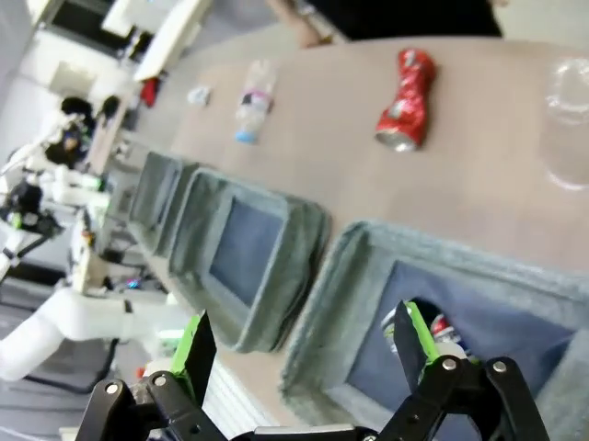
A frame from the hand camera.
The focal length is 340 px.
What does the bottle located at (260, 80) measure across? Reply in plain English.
Looks like 56 mm.
